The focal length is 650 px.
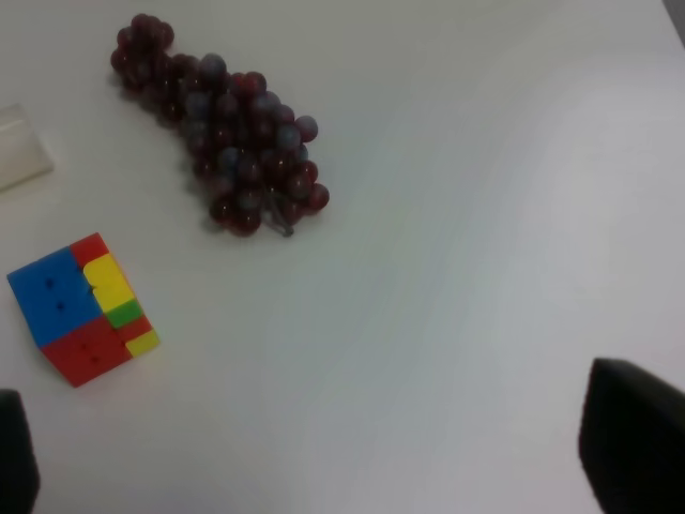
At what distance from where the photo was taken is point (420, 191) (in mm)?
467

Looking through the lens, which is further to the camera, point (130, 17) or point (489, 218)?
point (130, 17)

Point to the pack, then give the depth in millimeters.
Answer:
(23,149), 463 millimeters

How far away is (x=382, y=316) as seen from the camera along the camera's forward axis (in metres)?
0.413

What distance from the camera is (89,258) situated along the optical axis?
0.367 metres

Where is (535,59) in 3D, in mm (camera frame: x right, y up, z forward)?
(152, 172, 538)

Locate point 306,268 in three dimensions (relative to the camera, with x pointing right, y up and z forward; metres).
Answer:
(-0.028, 0.002, 0.434)

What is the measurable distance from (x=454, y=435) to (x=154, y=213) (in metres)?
0.252

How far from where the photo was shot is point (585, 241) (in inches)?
17.35

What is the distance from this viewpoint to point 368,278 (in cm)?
42.8

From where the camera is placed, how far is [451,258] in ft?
1.428

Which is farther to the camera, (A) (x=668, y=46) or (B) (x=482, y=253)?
(A) (x=668, y=46)

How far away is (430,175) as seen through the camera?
474 millimetres

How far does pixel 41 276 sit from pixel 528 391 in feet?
0.921

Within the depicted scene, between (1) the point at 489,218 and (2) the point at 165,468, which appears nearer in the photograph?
(2) the point at 165,468

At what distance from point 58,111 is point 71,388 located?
23.8 centimetres

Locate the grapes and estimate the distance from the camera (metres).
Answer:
(230, 149), 0.432 metres

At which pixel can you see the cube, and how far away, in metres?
(79, 312), 0.352 metres

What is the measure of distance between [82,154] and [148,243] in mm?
101

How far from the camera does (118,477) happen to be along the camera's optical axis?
14.27 inches
